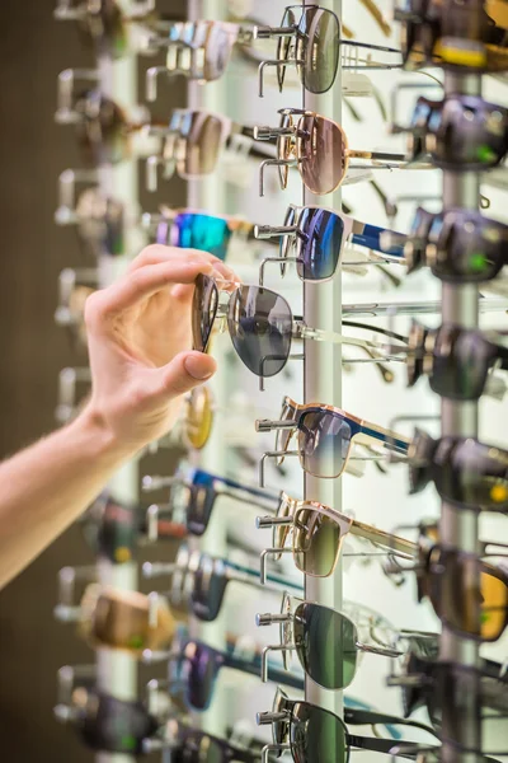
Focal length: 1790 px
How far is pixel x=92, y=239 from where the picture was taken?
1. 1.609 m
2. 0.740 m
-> 1
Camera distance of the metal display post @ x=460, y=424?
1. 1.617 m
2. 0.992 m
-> 2
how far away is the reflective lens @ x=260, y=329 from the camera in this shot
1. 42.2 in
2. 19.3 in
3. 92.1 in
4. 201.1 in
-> 1
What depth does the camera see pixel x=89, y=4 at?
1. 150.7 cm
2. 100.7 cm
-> 1
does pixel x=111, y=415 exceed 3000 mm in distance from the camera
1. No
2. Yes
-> 1
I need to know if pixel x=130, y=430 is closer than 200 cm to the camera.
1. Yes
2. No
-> 1
